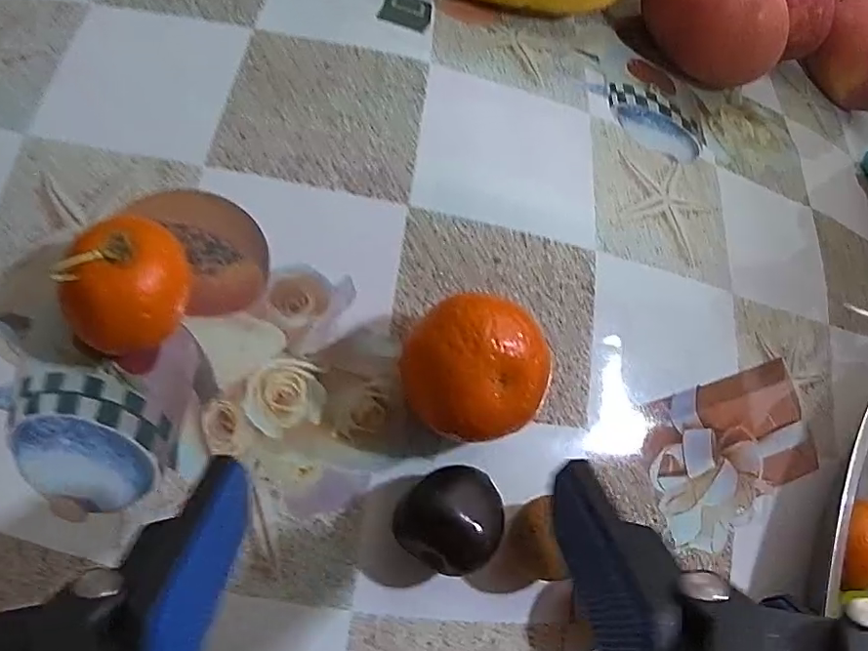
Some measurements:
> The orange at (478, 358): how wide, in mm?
39 mm.
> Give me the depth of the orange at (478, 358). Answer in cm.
14.4 cm.
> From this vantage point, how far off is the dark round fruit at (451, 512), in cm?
14.3 cm.
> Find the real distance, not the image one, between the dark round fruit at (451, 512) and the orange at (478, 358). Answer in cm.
3.9 cm.
